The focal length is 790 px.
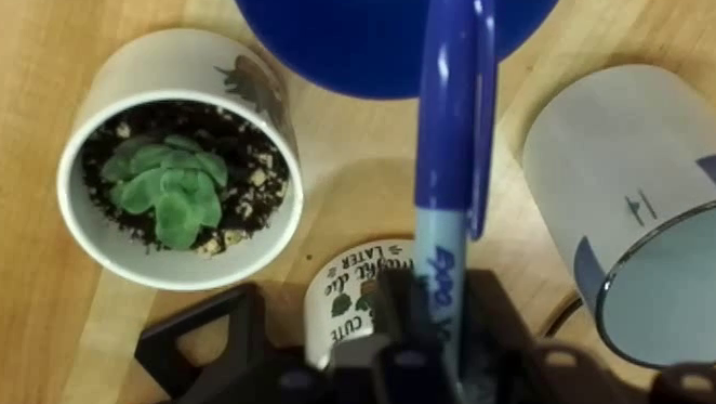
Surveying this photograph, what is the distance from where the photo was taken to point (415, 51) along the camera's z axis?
207 mm

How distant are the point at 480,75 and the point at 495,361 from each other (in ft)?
0.171

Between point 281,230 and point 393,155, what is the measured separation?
0.072 metres

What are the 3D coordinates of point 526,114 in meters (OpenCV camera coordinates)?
(0.066, -0.034, 0.321)

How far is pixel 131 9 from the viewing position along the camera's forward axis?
27.2 centimetres

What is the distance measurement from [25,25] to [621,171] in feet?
0.672

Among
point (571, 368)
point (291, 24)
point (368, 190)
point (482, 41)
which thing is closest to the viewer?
point (571, 368)

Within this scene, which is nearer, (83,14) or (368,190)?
(83,14)

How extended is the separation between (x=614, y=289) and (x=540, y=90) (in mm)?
95

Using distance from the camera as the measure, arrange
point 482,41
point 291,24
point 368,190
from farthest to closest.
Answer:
point 368,190 → point 291,24 → point 482,41

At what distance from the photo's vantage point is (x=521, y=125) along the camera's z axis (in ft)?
1.060

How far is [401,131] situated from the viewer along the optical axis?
31.9cm

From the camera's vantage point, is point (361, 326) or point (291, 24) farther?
point (361, 326)

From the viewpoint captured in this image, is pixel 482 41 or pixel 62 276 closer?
pixel 482 41

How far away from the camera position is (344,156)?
32.2cm

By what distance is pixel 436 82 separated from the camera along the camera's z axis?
0.151 meters

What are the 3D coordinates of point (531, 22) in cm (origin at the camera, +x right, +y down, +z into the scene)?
(4.1, -4.2, 19.3)

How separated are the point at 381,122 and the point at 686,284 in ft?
0.407

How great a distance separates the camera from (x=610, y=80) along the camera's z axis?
0.300 m

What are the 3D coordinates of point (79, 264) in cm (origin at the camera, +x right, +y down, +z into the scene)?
(-12.0, 2.7, 33.2)

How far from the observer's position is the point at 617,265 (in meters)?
0.244

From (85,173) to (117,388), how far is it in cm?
15.5

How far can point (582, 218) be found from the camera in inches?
10.50
